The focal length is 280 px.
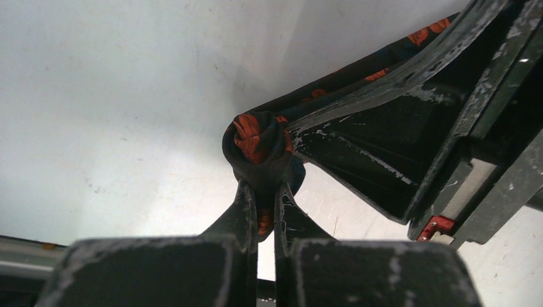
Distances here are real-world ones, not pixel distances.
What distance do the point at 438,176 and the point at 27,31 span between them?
7.84 inches

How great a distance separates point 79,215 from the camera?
0.174m

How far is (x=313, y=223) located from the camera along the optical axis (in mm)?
86

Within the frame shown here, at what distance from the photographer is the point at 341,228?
22.8cm

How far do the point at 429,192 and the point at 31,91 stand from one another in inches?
7.82

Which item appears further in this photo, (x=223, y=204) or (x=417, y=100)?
(x=223, y=204)

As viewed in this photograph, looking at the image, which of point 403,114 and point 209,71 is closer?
point 403,114

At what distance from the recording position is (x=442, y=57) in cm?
8.8

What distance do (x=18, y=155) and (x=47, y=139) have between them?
0.061 ft

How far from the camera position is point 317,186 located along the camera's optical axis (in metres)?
0.207

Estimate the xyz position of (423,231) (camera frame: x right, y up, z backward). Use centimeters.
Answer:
(6.3, -3.2, -11.4)

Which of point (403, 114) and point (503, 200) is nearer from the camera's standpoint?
point (503, 200)

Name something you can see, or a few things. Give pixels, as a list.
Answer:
- tie (260,142)

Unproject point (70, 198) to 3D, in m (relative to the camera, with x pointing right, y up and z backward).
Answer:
(-0.126, -0.028, -0.168)

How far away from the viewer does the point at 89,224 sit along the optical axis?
177 millimetres

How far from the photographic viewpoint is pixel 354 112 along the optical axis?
126mm

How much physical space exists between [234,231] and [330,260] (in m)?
0.051

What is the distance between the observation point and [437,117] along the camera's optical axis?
10.7 cm
